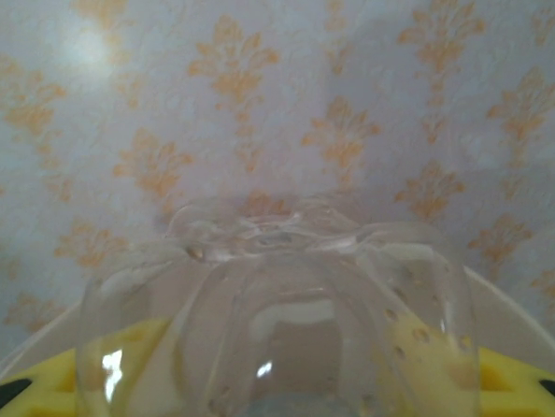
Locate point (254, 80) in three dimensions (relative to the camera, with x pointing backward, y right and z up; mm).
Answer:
(-249, -16, 87)

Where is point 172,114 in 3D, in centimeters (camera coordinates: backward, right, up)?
(-25.6, -7.4, 6.6)

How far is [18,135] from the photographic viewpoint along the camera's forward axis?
0.254 metres

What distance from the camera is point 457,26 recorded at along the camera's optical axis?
241 mm

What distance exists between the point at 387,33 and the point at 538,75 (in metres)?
0.122

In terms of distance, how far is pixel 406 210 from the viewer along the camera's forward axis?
0.310m

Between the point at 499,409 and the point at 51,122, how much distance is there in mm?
287

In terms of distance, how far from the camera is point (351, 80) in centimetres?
25.4

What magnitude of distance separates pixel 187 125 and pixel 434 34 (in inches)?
7.14

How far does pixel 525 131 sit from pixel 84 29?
0.325 meters

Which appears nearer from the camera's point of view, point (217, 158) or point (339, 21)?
point (339, 21)

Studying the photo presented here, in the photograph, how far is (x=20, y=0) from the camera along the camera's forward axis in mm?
216

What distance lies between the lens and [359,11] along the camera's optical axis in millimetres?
232

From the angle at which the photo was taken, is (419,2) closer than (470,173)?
Yes

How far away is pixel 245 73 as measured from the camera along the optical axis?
0.246 meters

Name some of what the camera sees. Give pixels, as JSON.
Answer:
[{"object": "clear bottle", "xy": [274, 280]}]

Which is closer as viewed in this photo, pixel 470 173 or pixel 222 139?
pixel 222 139

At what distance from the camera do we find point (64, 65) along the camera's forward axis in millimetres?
235
